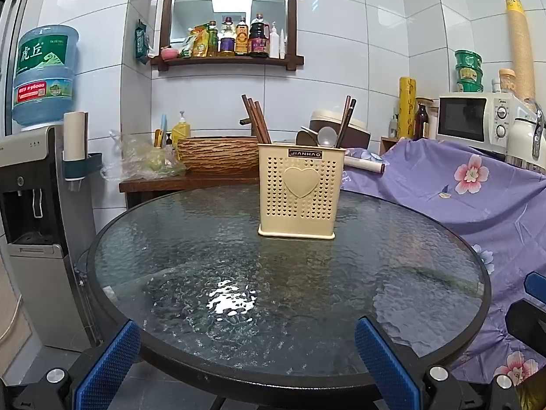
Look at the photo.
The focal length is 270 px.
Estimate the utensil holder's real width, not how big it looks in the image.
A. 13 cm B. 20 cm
A.

